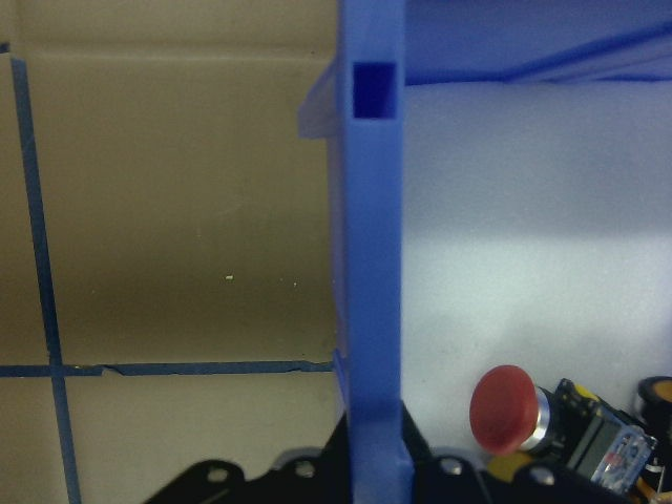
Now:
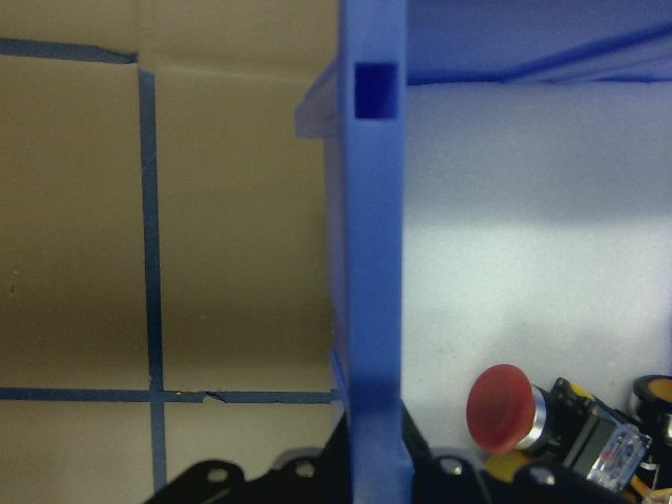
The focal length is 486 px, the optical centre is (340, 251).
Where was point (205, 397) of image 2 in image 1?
[103, 370]
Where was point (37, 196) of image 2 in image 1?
out of view
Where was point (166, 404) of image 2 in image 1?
[66, 378]
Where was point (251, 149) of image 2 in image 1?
[123, 127]
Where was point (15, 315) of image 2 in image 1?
out of view
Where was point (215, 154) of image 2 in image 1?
[89, 134]
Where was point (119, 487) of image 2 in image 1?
[29, 461]
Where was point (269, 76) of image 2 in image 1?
[133, 57]
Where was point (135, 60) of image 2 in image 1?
[8, 49]
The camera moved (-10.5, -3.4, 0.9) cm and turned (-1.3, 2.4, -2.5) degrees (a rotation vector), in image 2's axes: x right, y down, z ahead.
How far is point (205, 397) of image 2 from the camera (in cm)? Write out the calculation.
Match in image 1: (103, 370)
Lens distortion: small
Corrected for the turn = (103, 370) rotated by (1.3, -2.4, 2.5) degrees = (74, 350)
Parallax in x = 74 - 205 = -131 px
Pixels from centre = 74 - 340 = -266 px
Depth = (focal length · move right - pixels from centre · move ahead) / parallax = (486 · (-10.5) - (-266) · 0.9) / (-131) = (-5103 - (-239.4)) / (-131) = -4863.6 / (-131) = 37.1 cm
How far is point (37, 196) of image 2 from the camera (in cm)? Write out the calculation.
Match in image 1: out of view, so can't triangulate
Depth by eye ≈ 32.4 cm
